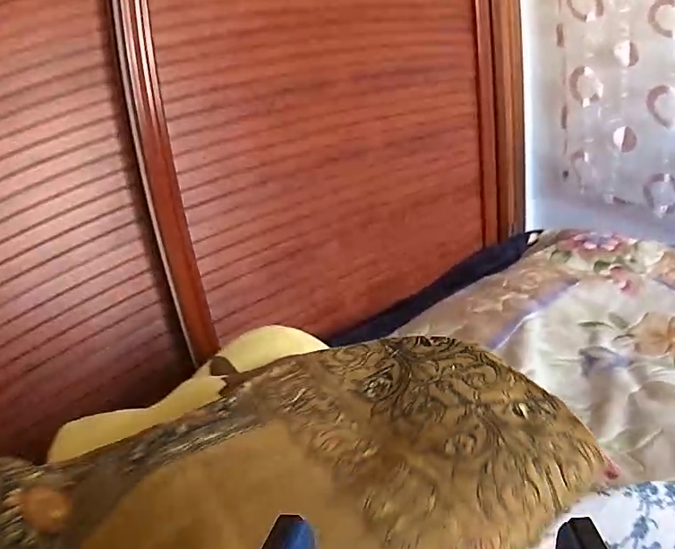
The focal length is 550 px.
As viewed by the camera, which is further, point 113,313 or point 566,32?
point 566,32

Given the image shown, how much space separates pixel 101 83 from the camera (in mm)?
629

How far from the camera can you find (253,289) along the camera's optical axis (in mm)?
839

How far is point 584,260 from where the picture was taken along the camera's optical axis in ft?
3.742

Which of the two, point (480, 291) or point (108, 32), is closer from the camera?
point (108, 32)

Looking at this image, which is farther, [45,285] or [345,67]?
[345,67]

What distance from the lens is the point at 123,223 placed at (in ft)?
2.285

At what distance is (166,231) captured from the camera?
2.378ft

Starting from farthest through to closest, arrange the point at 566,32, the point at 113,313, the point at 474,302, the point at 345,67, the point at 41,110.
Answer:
the point at 566,32
the point at 474,302
the point at 345,67
the point at 113,313
the point at 41,110

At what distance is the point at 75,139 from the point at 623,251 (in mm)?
1102

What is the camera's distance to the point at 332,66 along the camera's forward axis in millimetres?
850

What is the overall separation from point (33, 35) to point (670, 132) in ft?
5.198

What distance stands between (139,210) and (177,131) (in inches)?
4.48

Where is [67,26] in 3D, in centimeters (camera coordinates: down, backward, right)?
(-31.5, -57.7, -33.6)

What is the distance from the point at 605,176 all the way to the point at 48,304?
5.223 feet

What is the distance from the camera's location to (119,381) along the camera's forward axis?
73.2 cm

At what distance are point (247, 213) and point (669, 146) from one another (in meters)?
1.297

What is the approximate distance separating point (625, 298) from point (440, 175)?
433 mm

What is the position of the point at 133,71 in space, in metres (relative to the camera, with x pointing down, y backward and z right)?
(-0.267, -0.649, -0.264)

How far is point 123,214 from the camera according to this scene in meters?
0.695

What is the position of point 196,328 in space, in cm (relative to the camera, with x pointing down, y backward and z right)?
(7.1, -78.4, -20.3)

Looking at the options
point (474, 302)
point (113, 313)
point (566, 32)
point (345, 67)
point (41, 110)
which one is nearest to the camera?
point (41, 110)

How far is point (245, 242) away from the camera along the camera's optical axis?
32.08 inches
